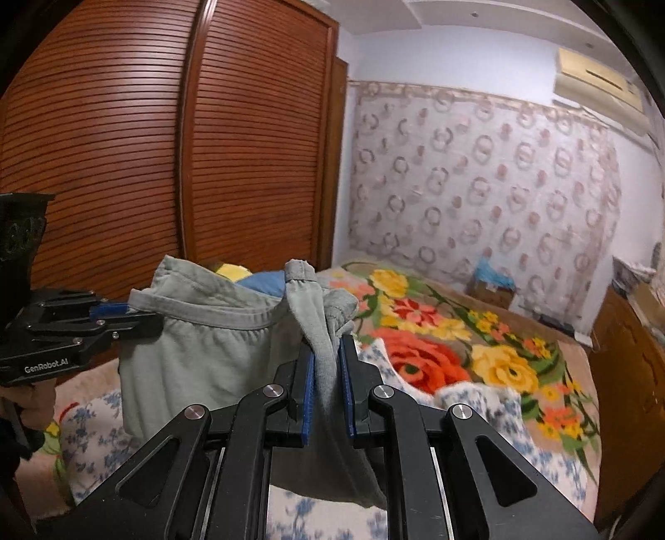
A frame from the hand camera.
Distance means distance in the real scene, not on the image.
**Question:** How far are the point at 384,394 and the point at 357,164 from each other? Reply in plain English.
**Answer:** Estimated: 2253 mm.

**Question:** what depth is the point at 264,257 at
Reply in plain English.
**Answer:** Looks like 1111 mm.

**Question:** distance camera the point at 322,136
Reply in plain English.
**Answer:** Around 1128 mm.

